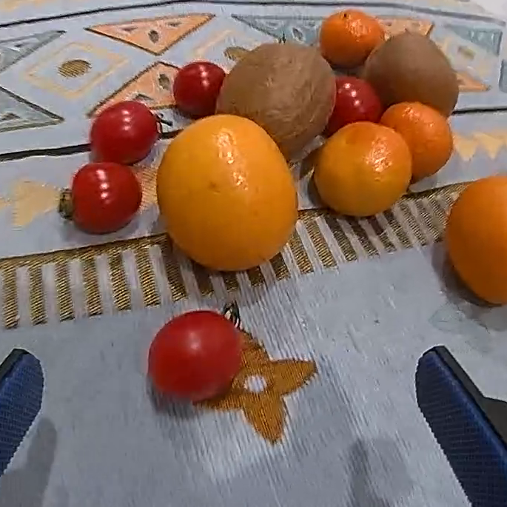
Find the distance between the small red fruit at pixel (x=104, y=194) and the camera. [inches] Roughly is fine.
Estimated at 7in.
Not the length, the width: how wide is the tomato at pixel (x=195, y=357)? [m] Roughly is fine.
Maybe 0.03m.
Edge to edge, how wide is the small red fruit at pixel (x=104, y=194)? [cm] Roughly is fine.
3cm or so.
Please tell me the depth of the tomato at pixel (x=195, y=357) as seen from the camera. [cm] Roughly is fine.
Close to 13cm.
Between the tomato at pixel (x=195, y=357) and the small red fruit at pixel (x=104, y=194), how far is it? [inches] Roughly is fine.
They're about 3in apart.
